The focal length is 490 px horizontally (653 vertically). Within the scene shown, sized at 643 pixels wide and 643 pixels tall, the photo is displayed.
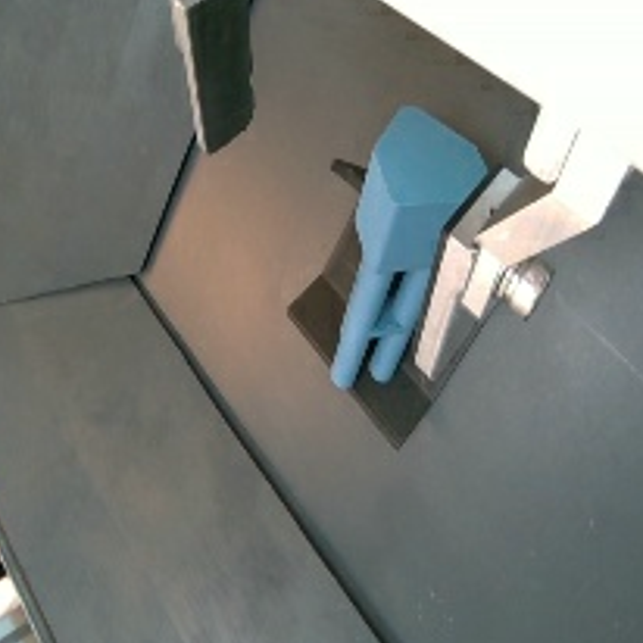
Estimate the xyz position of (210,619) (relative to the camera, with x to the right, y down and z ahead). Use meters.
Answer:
(-0.093, 0.188, 0.405)

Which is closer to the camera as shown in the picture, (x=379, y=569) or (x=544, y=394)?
(x=544, y=394)

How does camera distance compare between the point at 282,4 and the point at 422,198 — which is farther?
the point at 282,4

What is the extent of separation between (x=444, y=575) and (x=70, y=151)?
17.23 inches

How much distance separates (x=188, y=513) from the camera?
43.4cm

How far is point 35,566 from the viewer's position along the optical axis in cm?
41.1

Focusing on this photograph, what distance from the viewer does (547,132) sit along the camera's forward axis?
0.091m

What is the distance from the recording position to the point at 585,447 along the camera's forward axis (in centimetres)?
33.6

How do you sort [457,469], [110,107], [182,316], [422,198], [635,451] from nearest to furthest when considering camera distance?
[422,198] → [635,451] → [457,469] → [110,107] → [182,316]

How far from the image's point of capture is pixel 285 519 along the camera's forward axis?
437mm

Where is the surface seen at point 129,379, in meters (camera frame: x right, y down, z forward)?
(-0.192, 0.043, 0.478)

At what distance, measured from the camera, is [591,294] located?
0.327m

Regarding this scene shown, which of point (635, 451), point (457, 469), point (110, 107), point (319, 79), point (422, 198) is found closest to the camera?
point (422, 198)

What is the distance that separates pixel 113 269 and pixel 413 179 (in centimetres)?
36.7

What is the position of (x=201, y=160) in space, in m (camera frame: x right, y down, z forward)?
(-0.118, -0.118, 0.469)

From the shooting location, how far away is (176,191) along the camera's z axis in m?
0.487

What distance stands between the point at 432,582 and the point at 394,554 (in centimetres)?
3.3

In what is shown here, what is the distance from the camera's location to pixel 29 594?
0.408 metres

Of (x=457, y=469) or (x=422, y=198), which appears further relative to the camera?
(x=457, y=469)

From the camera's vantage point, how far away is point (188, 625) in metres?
0.402

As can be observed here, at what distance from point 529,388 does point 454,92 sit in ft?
0.552

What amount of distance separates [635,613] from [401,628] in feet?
0.551

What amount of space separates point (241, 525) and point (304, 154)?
252mm
